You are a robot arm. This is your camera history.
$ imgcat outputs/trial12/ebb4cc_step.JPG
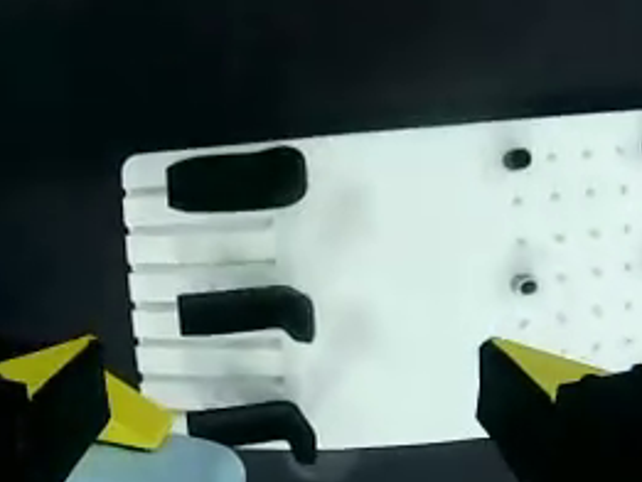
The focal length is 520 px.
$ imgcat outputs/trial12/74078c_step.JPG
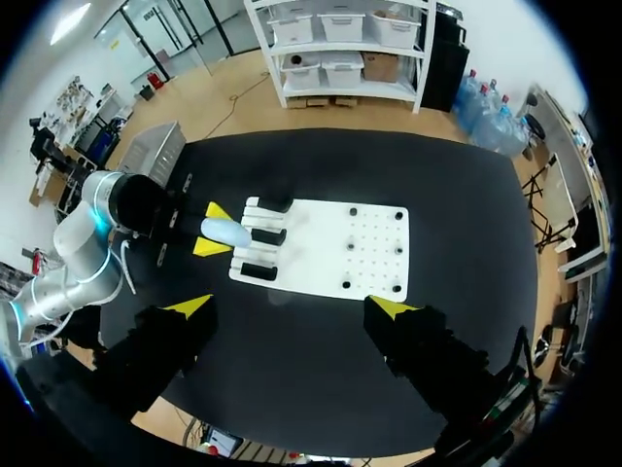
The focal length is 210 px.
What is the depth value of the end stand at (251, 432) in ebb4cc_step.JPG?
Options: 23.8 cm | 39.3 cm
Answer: 23.8 cm
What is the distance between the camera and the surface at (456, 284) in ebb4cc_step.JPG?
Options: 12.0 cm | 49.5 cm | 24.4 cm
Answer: 24.4 cm
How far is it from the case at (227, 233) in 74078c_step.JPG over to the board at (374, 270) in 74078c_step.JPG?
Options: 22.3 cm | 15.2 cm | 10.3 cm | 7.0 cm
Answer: 22.3 cm
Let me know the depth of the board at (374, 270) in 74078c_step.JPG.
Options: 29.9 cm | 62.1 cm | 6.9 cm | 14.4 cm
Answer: 29.9 cm
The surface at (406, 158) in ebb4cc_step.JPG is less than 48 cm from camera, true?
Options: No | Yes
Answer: Yes
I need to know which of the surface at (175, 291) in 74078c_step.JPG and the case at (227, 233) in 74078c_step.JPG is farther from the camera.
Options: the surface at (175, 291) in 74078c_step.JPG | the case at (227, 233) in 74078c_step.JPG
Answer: the surface at (175, 291) in 74078c_step.JPG
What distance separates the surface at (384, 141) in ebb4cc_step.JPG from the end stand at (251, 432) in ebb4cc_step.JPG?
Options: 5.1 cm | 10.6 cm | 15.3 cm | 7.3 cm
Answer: 15.3 cm
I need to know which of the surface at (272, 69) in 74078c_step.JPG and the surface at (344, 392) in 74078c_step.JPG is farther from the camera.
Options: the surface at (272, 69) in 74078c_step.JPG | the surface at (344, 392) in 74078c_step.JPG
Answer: the surface at (272, 69) in 74078c_step.JPG
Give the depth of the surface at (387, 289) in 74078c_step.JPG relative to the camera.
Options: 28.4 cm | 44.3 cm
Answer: 28.4 cm
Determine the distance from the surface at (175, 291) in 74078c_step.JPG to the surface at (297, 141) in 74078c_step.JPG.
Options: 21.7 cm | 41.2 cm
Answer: 41.2 cm
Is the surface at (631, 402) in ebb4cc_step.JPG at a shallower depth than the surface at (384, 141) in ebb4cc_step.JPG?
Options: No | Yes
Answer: Yes
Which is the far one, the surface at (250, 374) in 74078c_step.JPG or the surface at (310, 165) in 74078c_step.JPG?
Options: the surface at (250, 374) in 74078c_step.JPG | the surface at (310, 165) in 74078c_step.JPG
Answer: the surface at (310, 165) in 74078c_step.JPG
